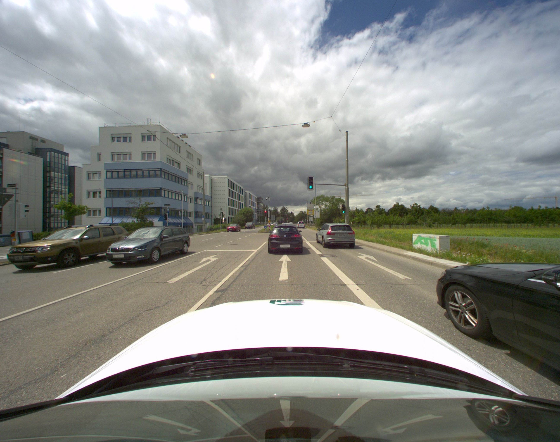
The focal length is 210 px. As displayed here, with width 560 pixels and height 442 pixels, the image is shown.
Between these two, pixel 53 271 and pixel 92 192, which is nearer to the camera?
pixel 53 271

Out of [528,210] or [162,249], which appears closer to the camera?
[162,249]

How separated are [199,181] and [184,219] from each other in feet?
48.7

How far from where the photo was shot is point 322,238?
13.3m

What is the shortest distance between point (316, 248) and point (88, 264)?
10416 millimetres

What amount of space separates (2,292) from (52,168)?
65.7 m

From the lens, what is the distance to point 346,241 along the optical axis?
11.7 meters

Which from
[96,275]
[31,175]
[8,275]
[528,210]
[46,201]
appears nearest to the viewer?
[96,275]

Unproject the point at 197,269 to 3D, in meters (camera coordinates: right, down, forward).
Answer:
(-2.83, 1.61, 6.88)

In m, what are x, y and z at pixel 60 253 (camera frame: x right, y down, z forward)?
(-8.69, 1.31, 8.14)

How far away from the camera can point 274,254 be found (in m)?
9.80

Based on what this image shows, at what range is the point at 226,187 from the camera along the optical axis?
7800cm

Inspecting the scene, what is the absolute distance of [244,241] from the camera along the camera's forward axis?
1682 cm

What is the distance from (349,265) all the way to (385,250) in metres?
4.01

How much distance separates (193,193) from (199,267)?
52.3 meters

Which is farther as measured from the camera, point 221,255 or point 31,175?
point 31,175

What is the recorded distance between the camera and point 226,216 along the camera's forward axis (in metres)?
77.9

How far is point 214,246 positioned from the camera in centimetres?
1380

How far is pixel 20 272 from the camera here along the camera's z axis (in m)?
7.62

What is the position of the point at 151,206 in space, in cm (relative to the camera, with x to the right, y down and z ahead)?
(-2525, -258, 3991)

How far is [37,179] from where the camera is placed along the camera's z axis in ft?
150

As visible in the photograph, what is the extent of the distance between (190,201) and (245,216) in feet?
49.1

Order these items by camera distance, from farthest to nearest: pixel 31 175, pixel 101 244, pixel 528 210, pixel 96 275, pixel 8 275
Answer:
pixel 528 210, pixel 31 175, pixel 101 244, pixel 8 275, pixel 96 275
